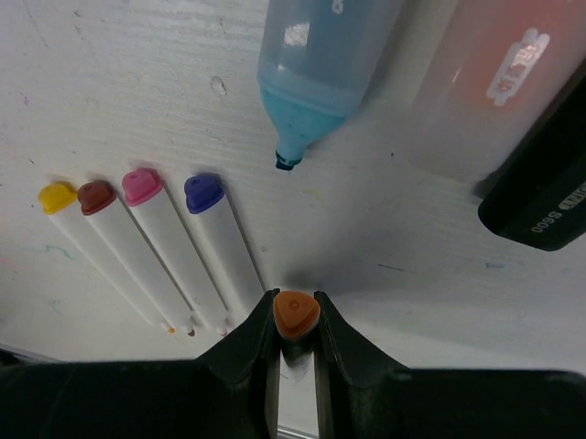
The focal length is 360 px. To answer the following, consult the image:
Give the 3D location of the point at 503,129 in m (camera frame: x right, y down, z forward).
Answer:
(0.039, -0.019, 0.069)

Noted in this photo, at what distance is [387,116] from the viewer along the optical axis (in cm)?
8.8

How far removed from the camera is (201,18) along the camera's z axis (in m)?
0.081

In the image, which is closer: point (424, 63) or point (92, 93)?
point (424, 63)

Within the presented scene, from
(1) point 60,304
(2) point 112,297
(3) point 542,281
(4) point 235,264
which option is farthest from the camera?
(1) point 60,304

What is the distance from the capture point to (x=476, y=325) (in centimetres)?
14.2

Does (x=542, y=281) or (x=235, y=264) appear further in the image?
(x=235, y=264)

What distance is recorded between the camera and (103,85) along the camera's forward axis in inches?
4.00

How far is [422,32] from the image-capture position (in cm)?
7.3

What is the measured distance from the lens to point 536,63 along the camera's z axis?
0.195 ft

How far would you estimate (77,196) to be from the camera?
5.07 inches

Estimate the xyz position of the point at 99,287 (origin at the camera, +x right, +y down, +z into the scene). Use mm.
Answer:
(-116, 36, 206)

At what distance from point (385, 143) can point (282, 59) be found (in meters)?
0.036

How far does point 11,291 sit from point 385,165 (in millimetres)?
278

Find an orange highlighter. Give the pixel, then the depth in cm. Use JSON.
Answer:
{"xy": [494, 82], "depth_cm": 6.3}

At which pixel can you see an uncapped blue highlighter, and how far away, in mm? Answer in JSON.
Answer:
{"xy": [320, 64], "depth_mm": 69}

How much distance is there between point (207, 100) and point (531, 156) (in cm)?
8.0

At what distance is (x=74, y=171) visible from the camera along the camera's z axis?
13.3 centimetres

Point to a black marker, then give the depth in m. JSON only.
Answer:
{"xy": [540, 183], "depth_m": 0.078}

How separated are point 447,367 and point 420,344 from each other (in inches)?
0.93
